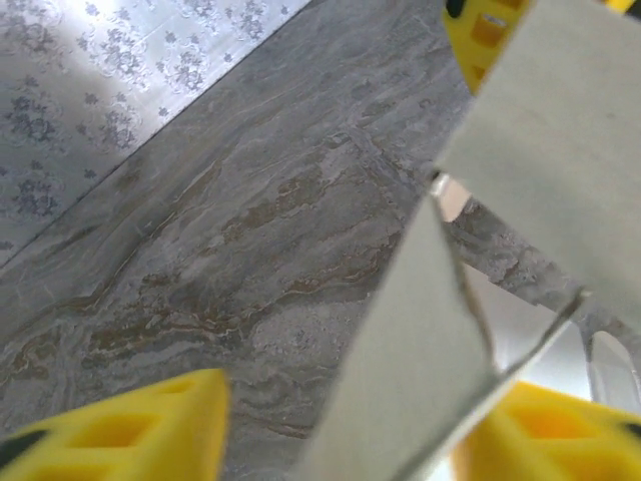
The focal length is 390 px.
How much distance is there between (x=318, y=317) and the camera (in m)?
0.33

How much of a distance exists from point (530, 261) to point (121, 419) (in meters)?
0.32

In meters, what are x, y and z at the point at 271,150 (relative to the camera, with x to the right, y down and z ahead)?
(-0.060, -0.101, 0.439)

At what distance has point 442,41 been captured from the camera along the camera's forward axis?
0.48m

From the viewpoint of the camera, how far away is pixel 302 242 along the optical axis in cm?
37.0

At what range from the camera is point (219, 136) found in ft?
1.54

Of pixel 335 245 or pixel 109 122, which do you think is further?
pixel 109 122

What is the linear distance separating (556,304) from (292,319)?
0.677ft

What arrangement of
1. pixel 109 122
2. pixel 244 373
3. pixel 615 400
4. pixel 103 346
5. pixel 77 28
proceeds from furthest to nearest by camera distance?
pixel 109 122
pixel 77 28
pixel 103 346
pixel 244 373
pixel 615 400

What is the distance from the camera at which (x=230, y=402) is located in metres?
0.31

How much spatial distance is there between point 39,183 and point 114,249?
0.11 metres

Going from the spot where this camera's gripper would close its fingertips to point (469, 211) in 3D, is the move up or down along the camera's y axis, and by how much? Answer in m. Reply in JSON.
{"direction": "up", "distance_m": 0.061}

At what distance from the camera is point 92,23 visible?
1.283 ft

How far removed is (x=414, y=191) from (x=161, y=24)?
0.34 metres

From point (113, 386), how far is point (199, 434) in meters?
0.31

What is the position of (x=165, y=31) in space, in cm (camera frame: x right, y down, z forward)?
(-18.4, -24.1, 44.9)

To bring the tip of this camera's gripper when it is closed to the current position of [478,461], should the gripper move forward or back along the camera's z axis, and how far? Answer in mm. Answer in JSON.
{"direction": "back", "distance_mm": 19}

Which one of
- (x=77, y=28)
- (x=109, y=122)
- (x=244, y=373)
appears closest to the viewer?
(x=244, y=373)

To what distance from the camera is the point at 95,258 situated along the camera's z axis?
41.0 cm

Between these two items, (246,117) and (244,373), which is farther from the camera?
(246,117)

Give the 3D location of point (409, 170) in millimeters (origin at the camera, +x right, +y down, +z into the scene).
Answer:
(82, -69, 387)

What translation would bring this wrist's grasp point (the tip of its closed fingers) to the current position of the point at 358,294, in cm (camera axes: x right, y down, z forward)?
(2.6, 1.0, 23.9)

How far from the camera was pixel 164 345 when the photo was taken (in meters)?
0.34

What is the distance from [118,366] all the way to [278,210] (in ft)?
0.66

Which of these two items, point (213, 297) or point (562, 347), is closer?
point (562, 347)

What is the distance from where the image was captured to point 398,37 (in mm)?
500

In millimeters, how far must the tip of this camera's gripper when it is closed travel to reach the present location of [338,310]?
237
